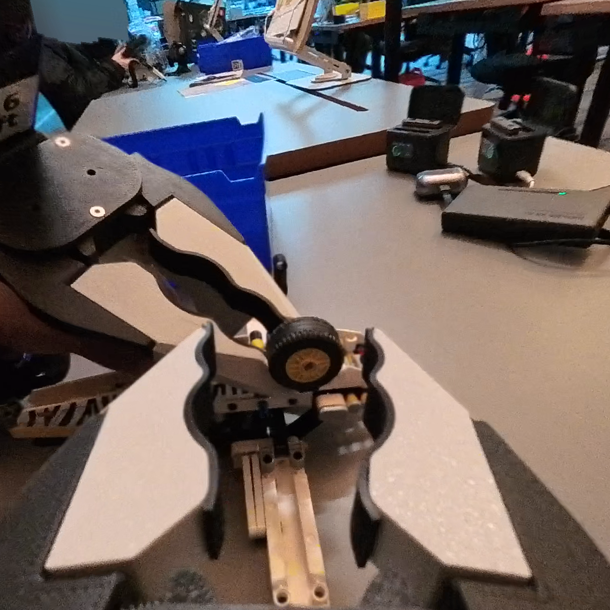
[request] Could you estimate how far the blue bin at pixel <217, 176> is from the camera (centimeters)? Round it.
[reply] About 34cm
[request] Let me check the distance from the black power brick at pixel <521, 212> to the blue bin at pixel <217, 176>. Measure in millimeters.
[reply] About 267mm
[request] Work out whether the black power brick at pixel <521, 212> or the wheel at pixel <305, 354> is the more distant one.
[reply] The black power brick
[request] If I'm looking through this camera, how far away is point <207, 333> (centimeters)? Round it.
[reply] About 12cm
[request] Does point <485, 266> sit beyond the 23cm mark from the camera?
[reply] Yes
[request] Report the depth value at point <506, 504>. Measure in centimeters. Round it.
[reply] About 7cm
